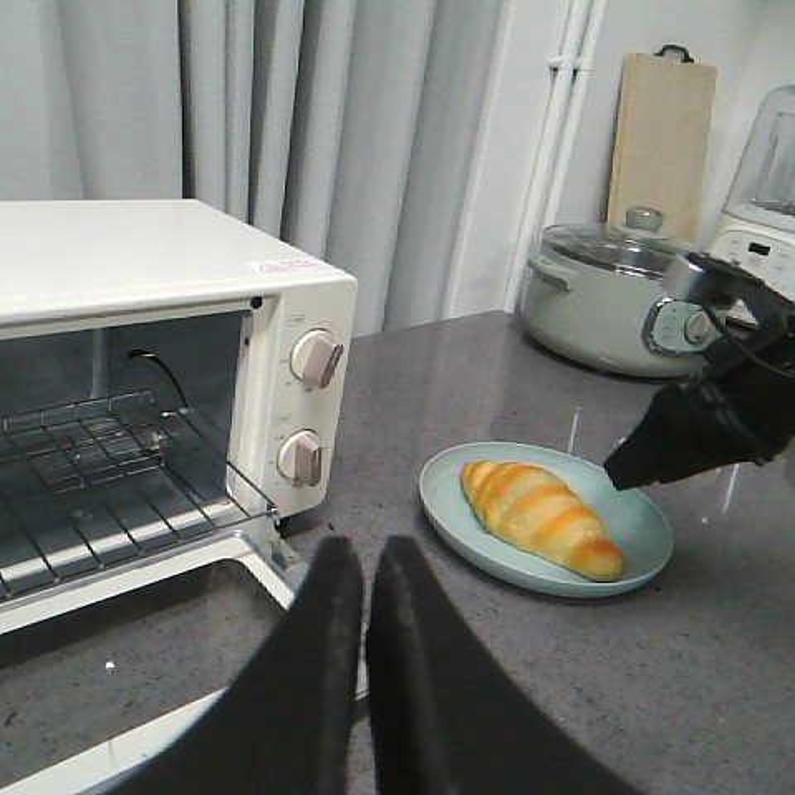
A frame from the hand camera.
(1) To move the plate located at (633, 520) off the picture by the shortest route, should it be slid left or right?
Solution: right
(2) Which side should I shove the plate located at (633, 520) from, left or right, so it slides out of the frame across the closer side edge?
Solution: left
